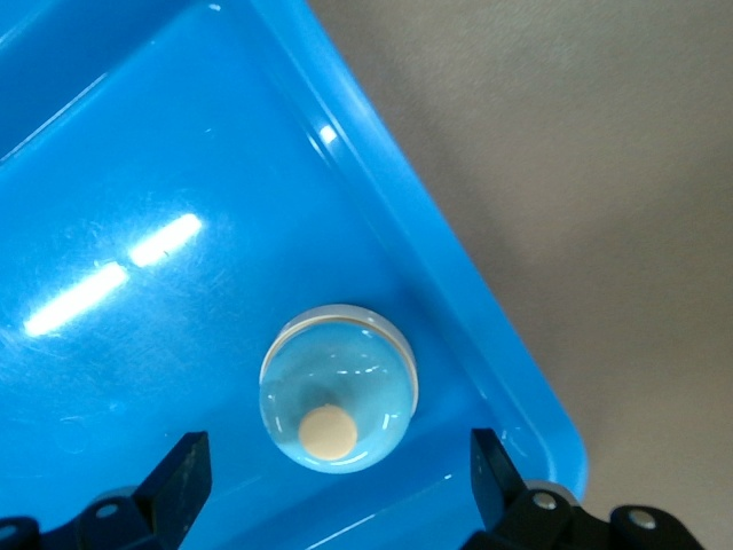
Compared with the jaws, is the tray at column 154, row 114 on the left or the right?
left

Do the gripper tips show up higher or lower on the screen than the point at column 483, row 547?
higher

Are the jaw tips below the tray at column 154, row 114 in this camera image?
yes

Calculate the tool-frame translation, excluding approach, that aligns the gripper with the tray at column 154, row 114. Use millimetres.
left: 72 millimetres and up: 121 millimetres

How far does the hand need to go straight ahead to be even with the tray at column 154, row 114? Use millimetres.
20 millimetres

